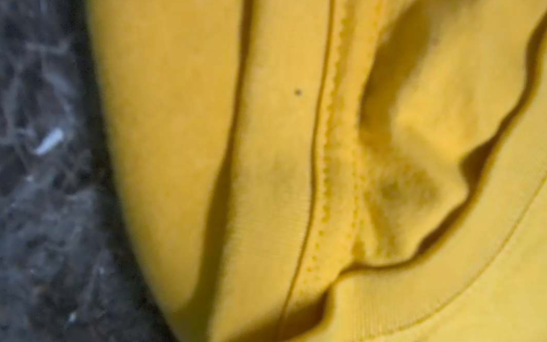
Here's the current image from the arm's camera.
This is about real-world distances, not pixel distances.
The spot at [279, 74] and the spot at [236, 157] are 1.8 centimeters apart.
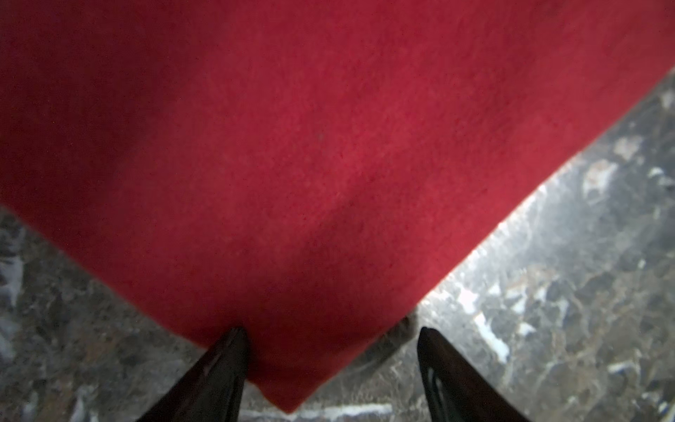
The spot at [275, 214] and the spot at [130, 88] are 6.2 centimeters apart.
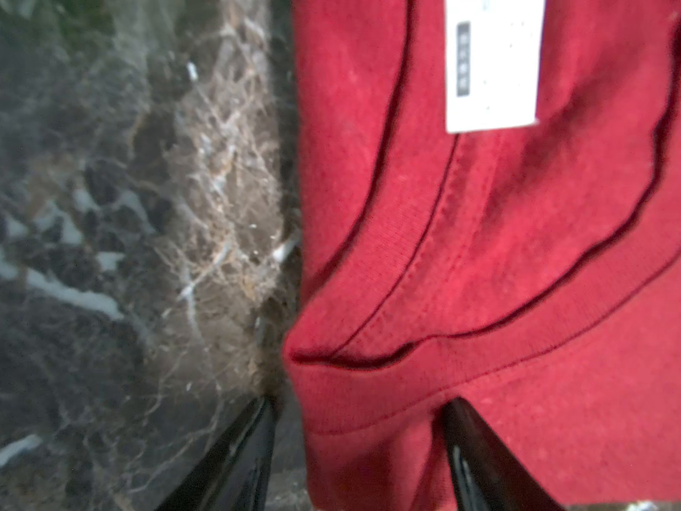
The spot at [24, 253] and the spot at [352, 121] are 9.5 centimeters apart.
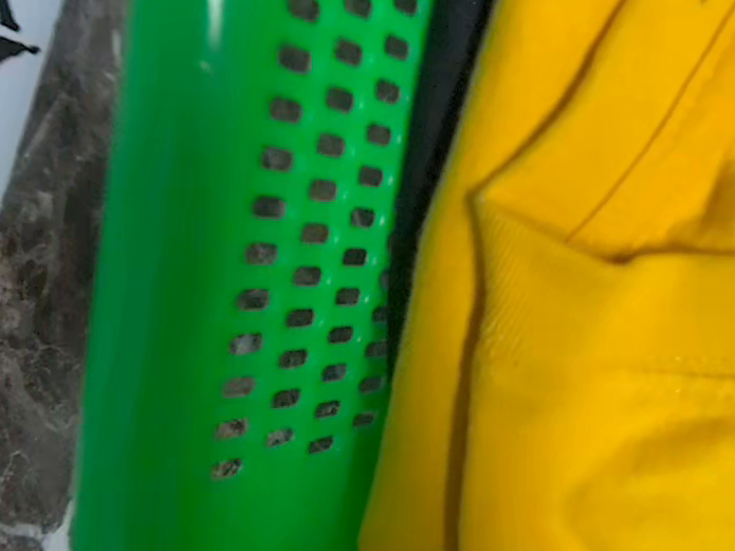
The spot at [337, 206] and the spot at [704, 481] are 7.7 centimeters apart.
